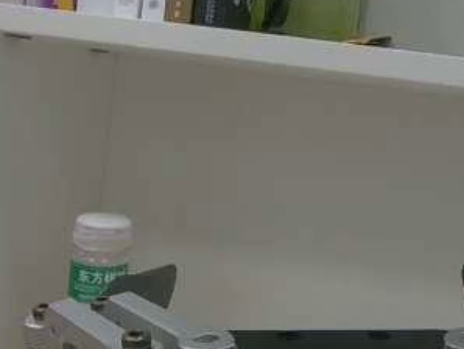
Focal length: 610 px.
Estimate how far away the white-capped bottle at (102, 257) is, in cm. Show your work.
Real span ≈ 3.8 cm
Edges: (74, 255), (128, 260)
Span in the image = sqrt((128 - 74)^2 + (260 - 255)^2) = 54 px
Distance = focal length * real span / span in the image = 610 * 3.8 / 54 = 42.9 cm
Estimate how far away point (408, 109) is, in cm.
60.7
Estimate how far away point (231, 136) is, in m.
0.633
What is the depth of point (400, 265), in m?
0.615
